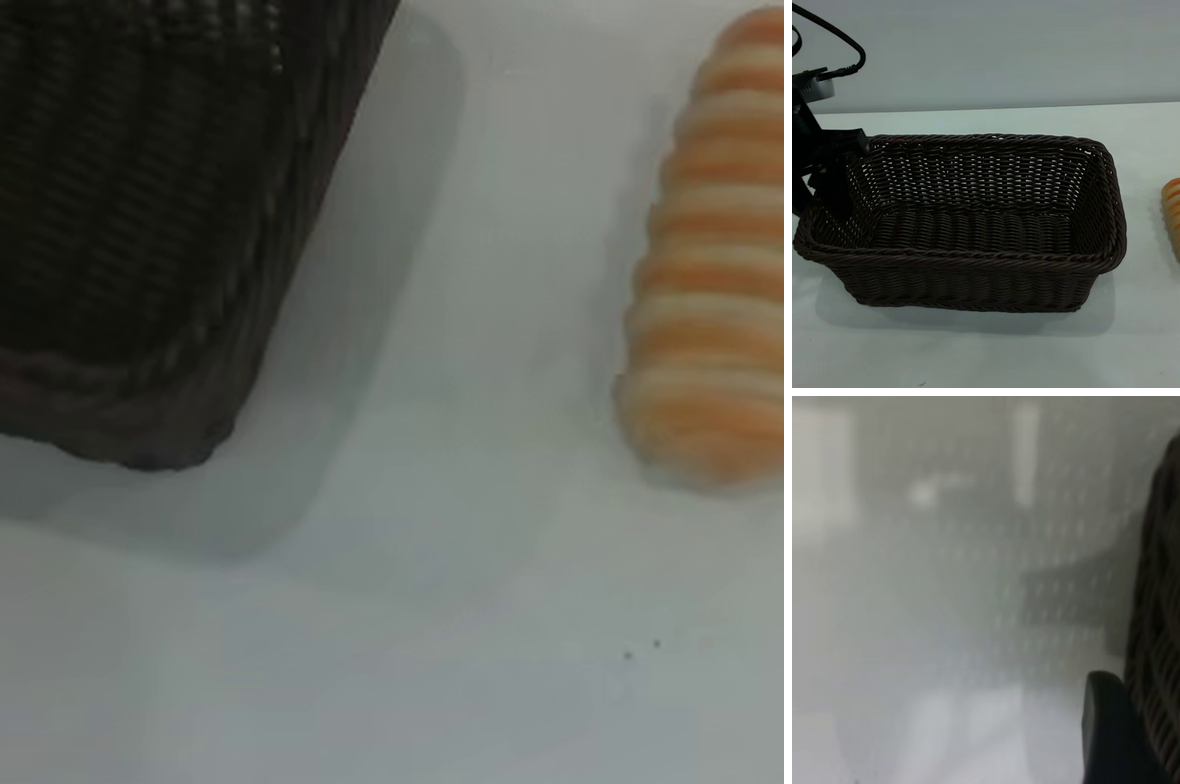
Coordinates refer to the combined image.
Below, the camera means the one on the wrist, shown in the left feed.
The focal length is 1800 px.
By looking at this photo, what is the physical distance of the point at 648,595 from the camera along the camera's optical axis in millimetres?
500

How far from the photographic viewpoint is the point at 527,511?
51.3cm

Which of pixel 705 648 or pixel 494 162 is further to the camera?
pixel 494 162

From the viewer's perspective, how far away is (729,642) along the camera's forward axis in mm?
492

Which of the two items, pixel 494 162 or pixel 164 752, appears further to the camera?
pixel 494 162

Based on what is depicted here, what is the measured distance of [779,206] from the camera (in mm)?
496

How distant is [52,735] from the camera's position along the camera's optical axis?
497 mm

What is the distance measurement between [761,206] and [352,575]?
15.3 cm

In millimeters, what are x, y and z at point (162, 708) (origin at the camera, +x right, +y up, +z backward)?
(-64, -88, -497)

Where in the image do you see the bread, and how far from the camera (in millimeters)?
[758, 242], 493 millimeters

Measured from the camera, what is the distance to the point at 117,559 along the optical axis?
1.698 ft

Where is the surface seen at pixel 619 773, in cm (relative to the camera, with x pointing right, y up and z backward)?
(6.1, -10.2, -47.9)

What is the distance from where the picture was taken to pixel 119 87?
1.878 feet

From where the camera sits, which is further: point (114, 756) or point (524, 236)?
point (524, 236)

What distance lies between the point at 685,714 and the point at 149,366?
173mm

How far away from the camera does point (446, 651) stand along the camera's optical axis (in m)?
0.50

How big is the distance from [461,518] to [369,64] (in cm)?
12.9

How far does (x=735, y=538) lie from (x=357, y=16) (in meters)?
0.18
